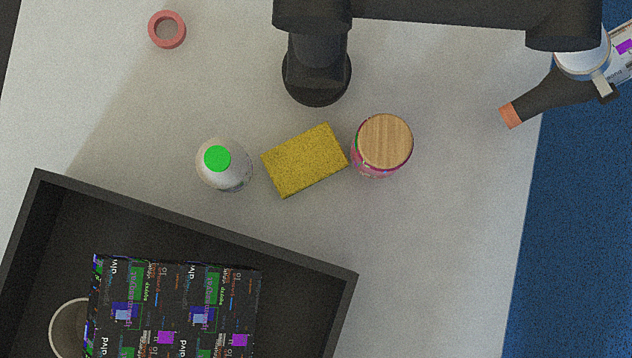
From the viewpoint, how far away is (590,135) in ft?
5.061

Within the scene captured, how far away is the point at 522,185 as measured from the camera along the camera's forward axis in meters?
1.166

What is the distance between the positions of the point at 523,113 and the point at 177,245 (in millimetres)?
467

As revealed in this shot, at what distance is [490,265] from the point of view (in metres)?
1.159

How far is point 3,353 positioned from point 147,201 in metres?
0.261

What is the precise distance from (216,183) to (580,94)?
0.437m

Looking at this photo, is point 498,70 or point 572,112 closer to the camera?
point 498,70

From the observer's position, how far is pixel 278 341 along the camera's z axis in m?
1.148

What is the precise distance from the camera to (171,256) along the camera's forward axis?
1155 millimetres

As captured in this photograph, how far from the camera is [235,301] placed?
1042mm

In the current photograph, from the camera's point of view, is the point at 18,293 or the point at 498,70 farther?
the point at 498,70

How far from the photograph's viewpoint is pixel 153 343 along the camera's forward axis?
1002mm

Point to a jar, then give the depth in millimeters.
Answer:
(381,145), 1021 millimeters

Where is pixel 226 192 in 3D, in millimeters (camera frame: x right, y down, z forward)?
(-114, 17, 1137)

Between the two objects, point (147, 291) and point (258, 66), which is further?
point (258, 66)

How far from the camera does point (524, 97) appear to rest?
1.071 m

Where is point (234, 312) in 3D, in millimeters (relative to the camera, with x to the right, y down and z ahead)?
(-95, 156, 1042)

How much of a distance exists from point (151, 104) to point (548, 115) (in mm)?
998
